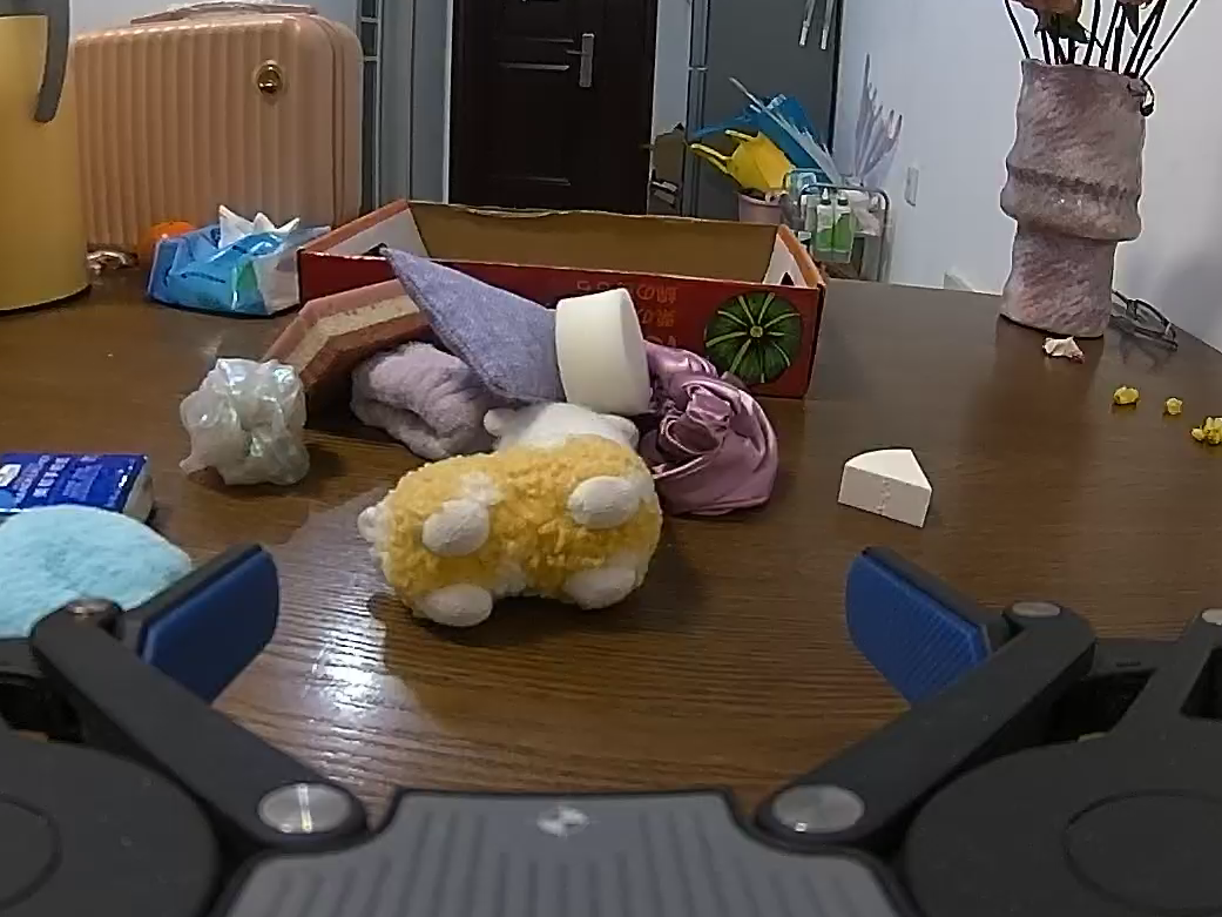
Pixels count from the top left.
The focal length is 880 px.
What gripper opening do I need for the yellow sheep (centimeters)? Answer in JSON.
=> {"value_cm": 10.4}
